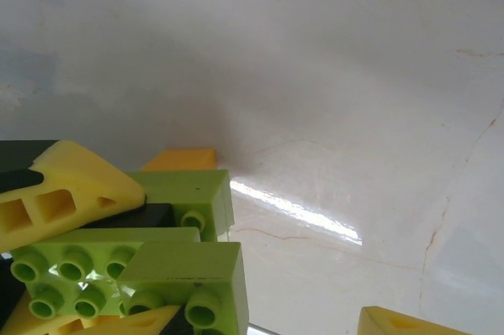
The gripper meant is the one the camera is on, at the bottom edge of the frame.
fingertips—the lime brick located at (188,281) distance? Something like 2.6 cm.
